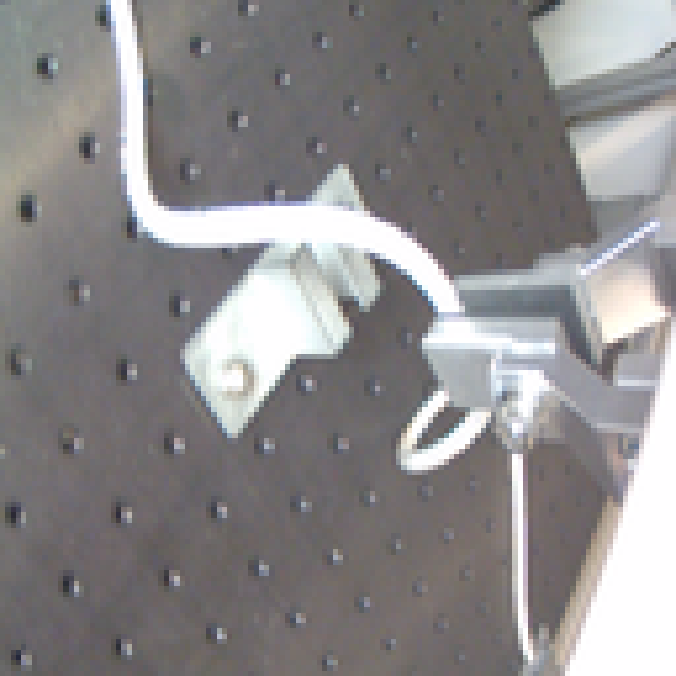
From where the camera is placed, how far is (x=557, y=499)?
0.322 metres

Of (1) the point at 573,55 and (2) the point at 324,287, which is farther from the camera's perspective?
(1) the point at 573,55

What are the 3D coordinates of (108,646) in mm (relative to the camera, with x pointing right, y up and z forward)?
(-74, -76, 161)

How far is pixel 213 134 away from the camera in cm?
18.6

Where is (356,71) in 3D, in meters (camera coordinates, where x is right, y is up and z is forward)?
(0.010, 0.084, 0.224)

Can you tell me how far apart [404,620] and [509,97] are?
21.6cm

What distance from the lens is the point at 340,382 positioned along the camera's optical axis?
0.719 feet

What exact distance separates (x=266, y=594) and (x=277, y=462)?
0.038 m

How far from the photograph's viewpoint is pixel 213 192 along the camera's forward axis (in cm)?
18.6

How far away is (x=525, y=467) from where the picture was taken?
299 millimetres

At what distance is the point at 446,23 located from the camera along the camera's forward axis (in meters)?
0.260

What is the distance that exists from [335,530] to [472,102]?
0.569 ft

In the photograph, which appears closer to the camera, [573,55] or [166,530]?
[166,530]

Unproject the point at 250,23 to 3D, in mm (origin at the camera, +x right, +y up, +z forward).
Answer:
(-31, 88, 194)

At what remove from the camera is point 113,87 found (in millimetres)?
163

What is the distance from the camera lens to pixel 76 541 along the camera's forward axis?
0.156 meters

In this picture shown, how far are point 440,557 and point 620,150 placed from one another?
3.279 feet

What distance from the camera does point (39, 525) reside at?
0.490 feet

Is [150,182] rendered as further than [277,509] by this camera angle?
No

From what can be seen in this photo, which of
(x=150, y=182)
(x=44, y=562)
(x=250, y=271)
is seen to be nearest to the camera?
(x=44, y=562)

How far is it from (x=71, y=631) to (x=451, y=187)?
215 millimetres

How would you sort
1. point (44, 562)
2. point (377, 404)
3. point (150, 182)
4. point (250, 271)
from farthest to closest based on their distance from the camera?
point (377, 404) > point (250, 271) > point (150, 182) > point (44, 562)

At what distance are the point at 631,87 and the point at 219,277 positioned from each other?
94.5 cm
